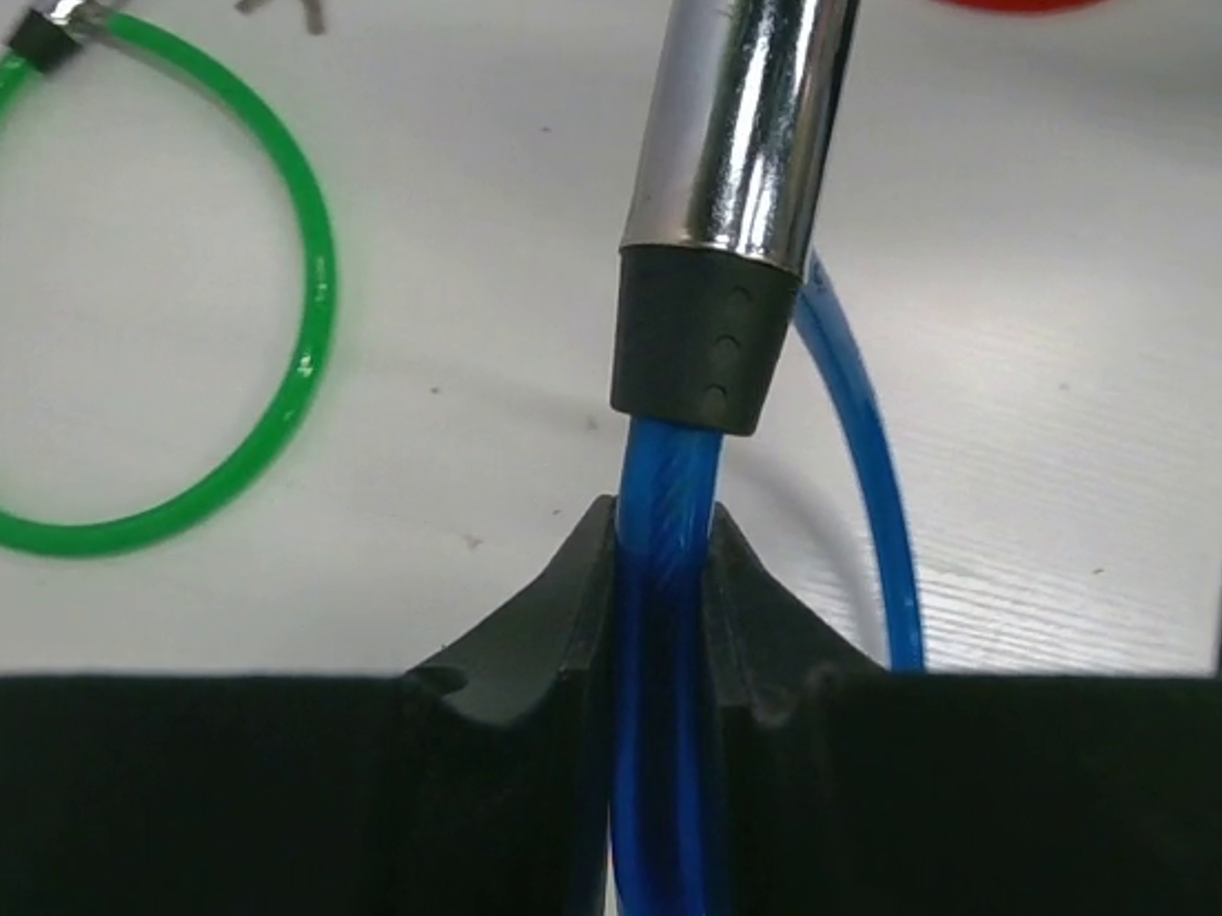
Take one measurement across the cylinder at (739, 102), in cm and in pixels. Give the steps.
Actual size: about 2.3 cm
Opposite edges: (654, 85), (833, 121)
Size in pixels = sqrt((833 - 654)^2 + (121 - 85)^2) = 183 px
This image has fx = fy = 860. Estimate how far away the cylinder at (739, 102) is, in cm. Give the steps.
Distance = focal length * actual size / size in pixels = 860 * 2.3 / 183 = 10.8 cm
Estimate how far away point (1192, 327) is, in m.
0.334
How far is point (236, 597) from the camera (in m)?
0.313
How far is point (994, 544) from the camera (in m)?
0.314
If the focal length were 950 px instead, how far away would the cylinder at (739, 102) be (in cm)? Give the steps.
Distance = focal length * actual size / size in pixels = 950 * 2.3 / 183 = 11.9 cm
